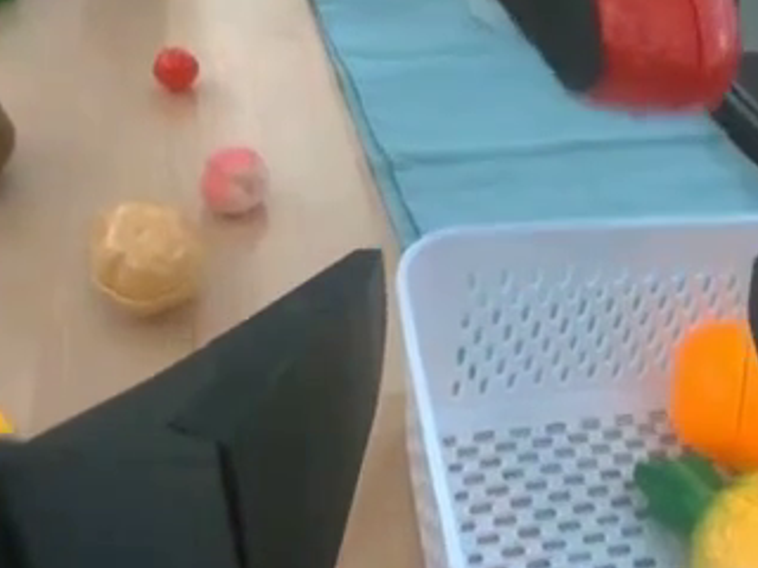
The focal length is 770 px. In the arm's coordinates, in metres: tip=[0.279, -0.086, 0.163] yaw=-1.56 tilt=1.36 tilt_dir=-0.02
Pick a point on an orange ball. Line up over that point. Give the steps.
Orange ball: at (723, 417)
Going straight down, the gripper lands: below the picture
Gap right in the picture ≈ 0.092 m
Gap up in the picture ≈ 0.099 m
Picture right, in the arm's axes = (cos(yaw), sin(yaw)) = (cos(-1.56), sin(-1.56)) = (0.011, -1.000)
Picture up, in the arm's axes = (-sin(yaw), cos(yaw)) = (1.000, 0.011)
Move = gap right × picture right + gap up × picture up = 0.092 × (0.011, -1.000) + 0.099 × (1.000, 0.011) = (0.100, -0.091) m
New position = tip + move = (0.279, -0.086) + (0.100, -0.091) = (0.379, -0.177) m
Distance to move = √(0.100² + (-0.091)²) = 0.135 m
Lined up to begin with (within 0.02 m)? 0.135 ≥ 0.02, so no
